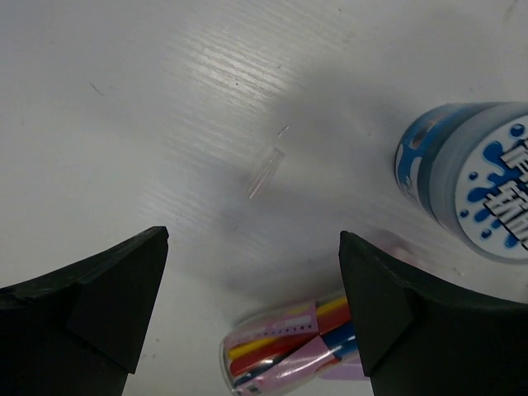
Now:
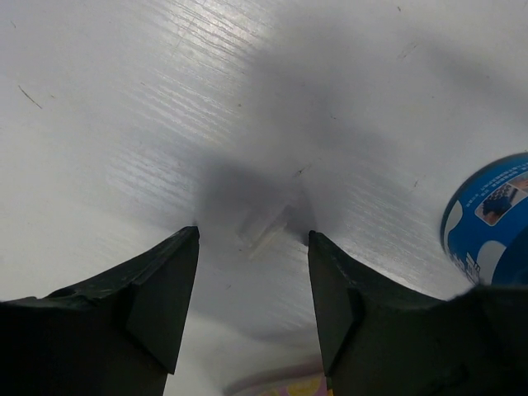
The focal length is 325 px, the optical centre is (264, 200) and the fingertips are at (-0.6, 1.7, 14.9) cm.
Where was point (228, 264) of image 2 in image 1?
[235, 207]
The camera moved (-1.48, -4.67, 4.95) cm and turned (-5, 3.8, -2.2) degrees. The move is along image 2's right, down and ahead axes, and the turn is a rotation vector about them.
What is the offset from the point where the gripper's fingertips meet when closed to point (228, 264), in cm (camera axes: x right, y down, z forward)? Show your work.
In image 1: (235, 207)
Lens distortion: small
Without the rotation = (235, 207) rotated by (5, -3.8, 2.2) degrees = (213, 177)
Parallax in y = 177 - 264 = -87 px
Pixels from centre = 177 - 200 = -23 px
Depth = (focal length · move down - pixels from centre · move ahead) / parallax = (325 · (-4.67) - (-23) · 4.95) / (-87) = (-1517.75 - (-113.85)) / (-87) = -1403.9 / (-87) = 16.1 cm
Right of the camera = (x - centre x) · depth / focal length = (228 - 264) · 16.1 / 325 = -1.8 cm
Down from the camera = (y - centre y) · depth / focal length = (264 - 200) · 16.1 / 325 = 3.2 cm
From the fingertips = (right, down, depth) - fingertips = (-1.8, 3.2, 16.1) - (-0.6, 1.7, 14.9) = (-1.2, 1.5, 1.2) cm
Is that point where the fingertips would close? no
